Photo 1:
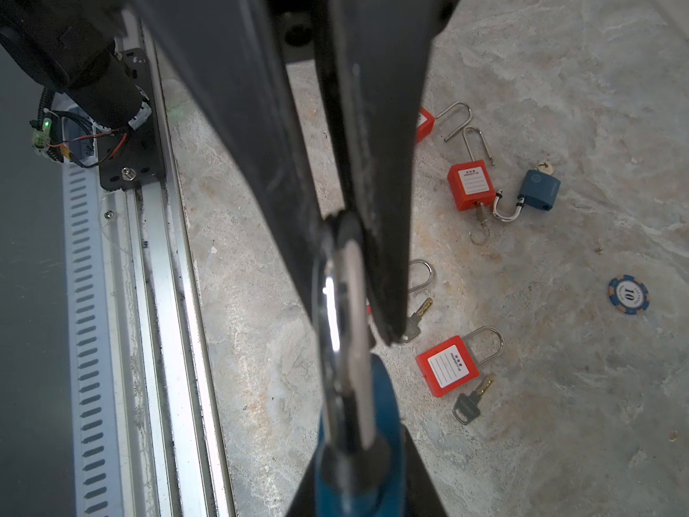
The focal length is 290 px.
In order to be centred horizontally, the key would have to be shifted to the left.
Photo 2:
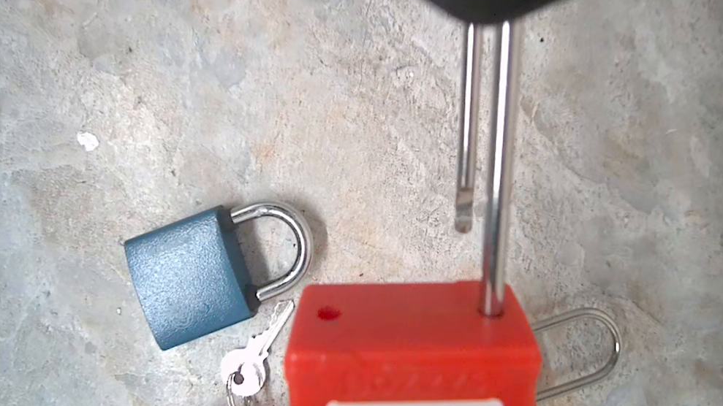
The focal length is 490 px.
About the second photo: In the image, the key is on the left.
